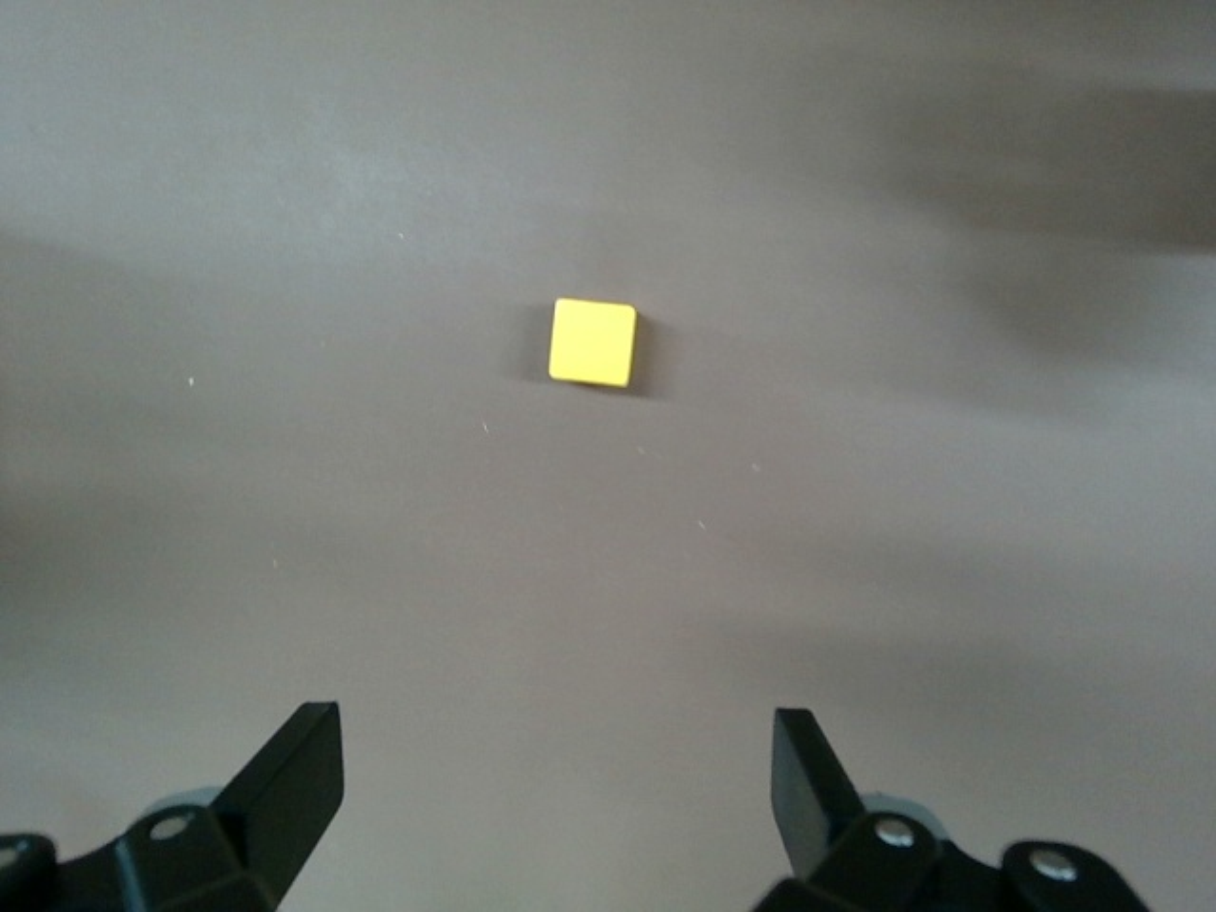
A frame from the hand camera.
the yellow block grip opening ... 5.0 centimeters
